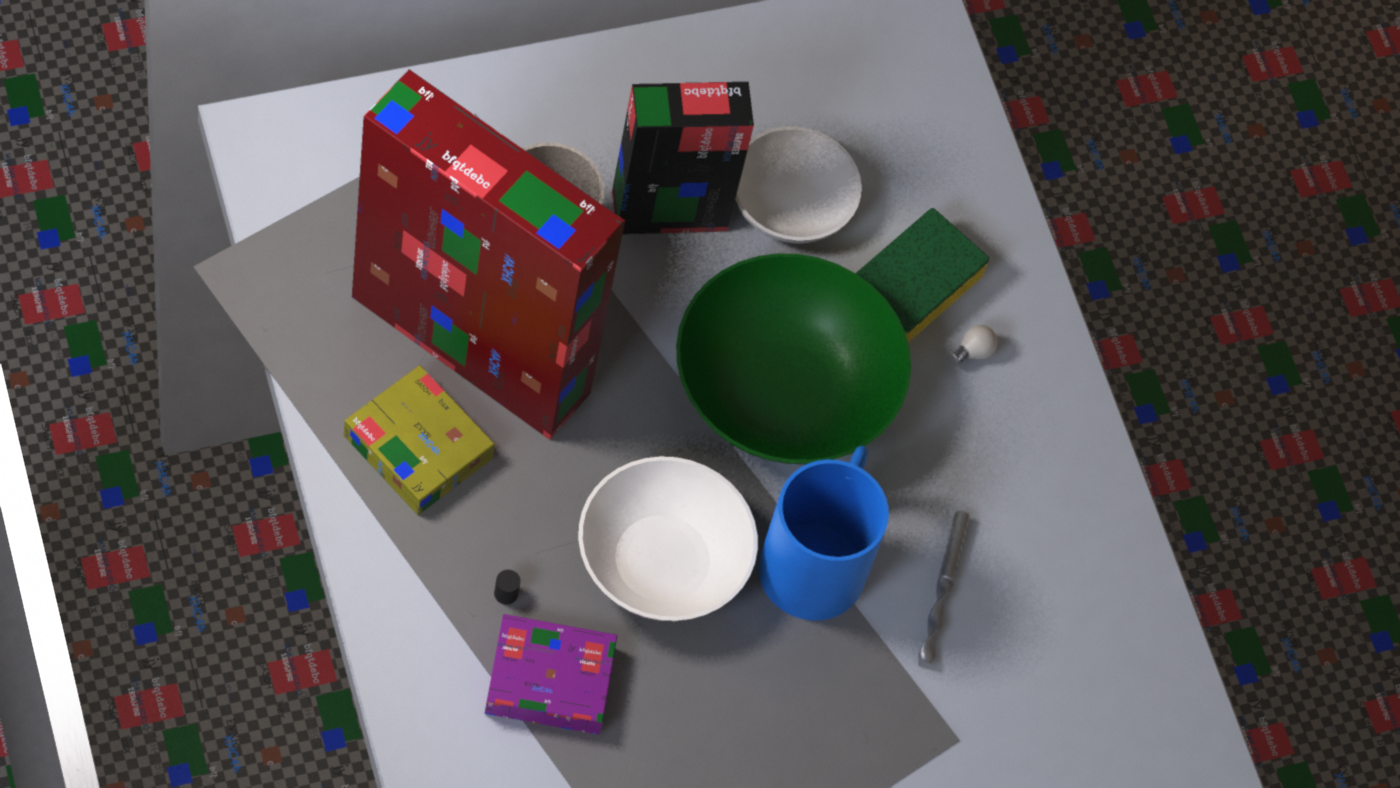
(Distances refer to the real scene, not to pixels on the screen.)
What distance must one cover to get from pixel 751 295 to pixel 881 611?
268mm

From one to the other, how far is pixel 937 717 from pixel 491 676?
0.331 meters

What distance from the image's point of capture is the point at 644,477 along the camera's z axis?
263.1 centimetres

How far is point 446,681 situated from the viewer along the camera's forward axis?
256.9 centimetres

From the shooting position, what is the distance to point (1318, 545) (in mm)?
3709

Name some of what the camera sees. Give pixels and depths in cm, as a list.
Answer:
- cap (507, 587): 258.2 cm

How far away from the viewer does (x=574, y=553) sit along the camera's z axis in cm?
262.7

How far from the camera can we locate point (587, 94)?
2812mm

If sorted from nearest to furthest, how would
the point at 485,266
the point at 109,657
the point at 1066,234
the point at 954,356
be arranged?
1. the point at 485,266
2. the point at 954,356
3. the point at 109,657
4. the point at 1066,234

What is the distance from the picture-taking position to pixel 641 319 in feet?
8.940

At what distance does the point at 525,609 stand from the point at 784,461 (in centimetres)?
22.1

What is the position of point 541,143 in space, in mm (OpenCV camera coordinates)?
(-119, -189, 2663)

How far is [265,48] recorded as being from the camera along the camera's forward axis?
297.4 centimetres

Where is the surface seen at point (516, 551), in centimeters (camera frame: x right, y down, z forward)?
(-13.6, 11.7, 262.2)

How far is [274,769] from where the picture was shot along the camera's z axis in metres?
3.458

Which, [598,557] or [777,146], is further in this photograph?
[777,146]

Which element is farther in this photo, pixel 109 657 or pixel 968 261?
pixel 109 657

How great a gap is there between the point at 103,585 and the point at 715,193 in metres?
1.070
